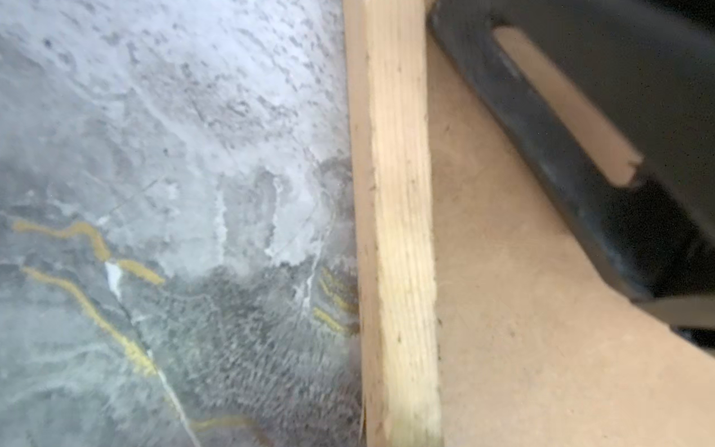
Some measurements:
Prompt: How much distance separates the camera from point [542, 353]?
Response: 0.102 m

Prompt: i need the depth for point [293, 253]
Response: 0.099 m

Prompt: I need to know: is point [202, 218] over 0.041 m from the camera? True or false?
Response: true

